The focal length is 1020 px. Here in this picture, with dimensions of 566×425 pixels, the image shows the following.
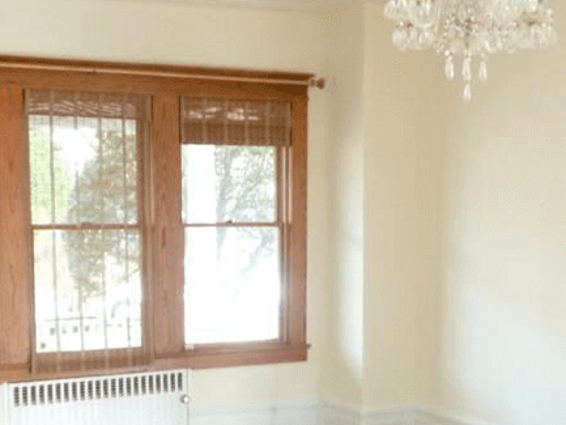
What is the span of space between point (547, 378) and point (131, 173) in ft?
9.13

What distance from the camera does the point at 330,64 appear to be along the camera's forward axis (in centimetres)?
688

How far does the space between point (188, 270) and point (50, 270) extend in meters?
0.92

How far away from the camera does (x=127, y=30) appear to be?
6404 mm

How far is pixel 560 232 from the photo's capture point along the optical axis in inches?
221

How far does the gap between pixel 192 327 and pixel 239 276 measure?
0.46m

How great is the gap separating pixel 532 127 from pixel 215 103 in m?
2.00

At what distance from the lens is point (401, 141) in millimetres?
6647

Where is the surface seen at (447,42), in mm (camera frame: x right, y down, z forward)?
(523, -535, 3304)

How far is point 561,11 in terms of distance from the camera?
18.7 ft

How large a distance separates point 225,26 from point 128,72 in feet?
2.47

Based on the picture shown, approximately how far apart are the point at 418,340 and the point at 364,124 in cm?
146

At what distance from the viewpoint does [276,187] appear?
6871 millimetres

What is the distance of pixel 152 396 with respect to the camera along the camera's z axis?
640 cm

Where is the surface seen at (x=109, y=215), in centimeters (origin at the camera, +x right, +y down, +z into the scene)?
(-107, 2, 629)

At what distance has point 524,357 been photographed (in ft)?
19.2

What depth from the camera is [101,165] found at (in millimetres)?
6271

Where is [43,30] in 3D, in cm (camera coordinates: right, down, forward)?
(-141, -107, 616)
